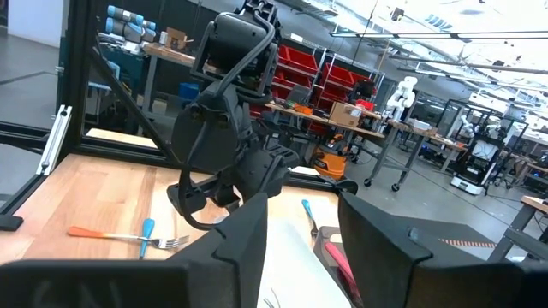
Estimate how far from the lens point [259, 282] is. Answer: 84 mm
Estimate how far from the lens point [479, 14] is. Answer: 4519 mm
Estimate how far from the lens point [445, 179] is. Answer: 5275 mm
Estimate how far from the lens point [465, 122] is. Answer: 5147 mm
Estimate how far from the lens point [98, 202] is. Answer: 483 mm
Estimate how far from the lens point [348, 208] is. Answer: 94 mm
